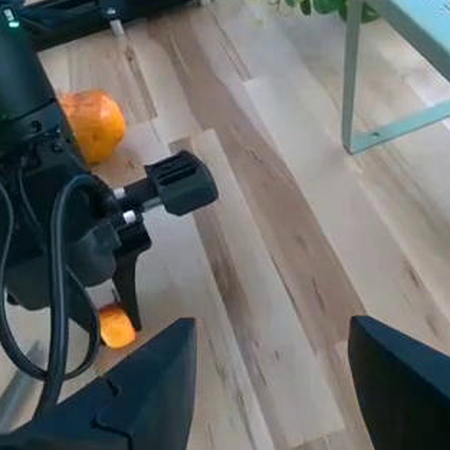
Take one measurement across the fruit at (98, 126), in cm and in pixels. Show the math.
Real span ≈ 5.6 cm
Endpoints: (84, 92), (111, 155)
Span in pixels = √((111 − 84)² + (155 − 92)²) = 69 px
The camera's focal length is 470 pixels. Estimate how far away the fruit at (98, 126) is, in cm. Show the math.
Distance from the camera = focal length × real span ÷ span in pixels = 470 × 5.6 ÷ 69 = 38.1 cm
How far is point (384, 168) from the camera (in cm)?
37.2
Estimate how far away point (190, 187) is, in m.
0.27
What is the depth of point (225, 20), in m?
0.52
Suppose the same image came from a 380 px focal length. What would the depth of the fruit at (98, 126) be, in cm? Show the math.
Distance from the camera = focal length × real span ÷ span in pixels = 380 × 5.6 ÷ 69 = 30.8 cm
